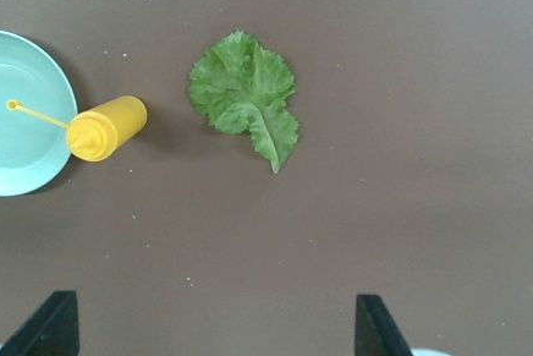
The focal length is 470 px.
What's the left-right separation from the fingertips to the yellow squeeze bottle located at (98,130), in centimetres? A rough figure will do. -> Left 13 centimetres
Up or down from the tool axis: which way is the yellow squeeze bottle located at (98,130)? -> Up
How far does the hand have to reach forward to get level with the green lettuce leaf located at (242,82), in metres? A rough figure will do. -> About 0.40 metres
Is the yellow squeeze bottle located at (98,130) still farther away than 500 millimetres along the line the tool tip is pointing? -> No
